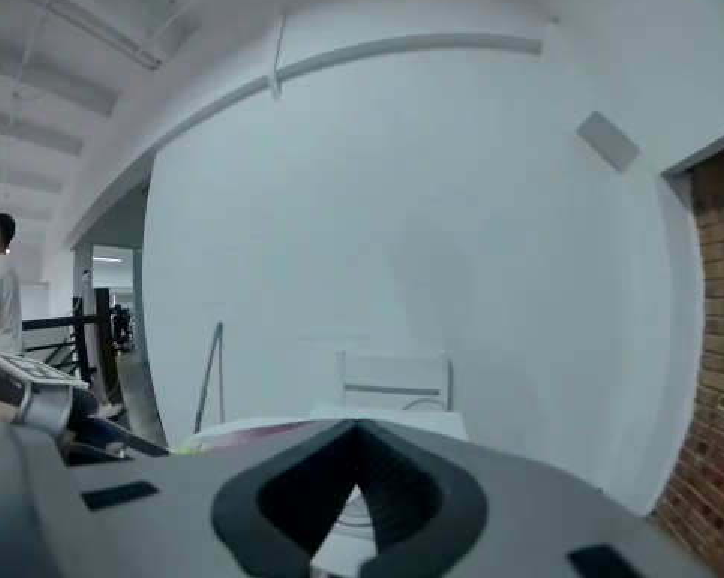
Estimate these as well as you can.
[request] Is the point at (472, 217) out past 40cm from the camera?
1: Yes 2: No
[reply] 1
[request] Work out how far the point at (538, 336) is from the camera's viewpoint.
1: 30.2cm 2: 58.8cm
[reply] 2
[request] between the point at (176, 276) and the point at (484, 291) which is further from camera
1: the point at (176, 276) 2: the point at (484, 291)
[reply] 1
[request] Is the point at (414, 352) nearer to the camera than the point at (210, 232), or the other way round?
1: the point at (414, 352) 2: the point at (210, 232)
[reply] 1
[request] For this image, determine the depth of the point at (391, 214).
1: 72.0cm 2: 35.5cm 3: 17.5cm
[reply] 1
